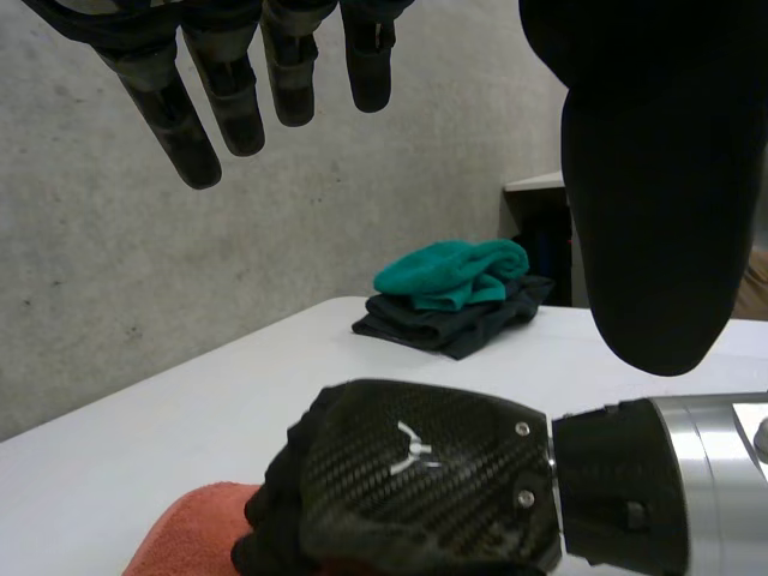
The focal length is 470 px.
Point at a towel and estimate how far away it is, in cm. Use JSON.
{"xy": [451, 275], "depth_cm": 63.6}
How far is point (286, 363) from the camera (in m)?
0.677
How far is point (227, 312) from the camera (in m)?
0.809
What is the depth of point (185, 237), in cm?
73.8
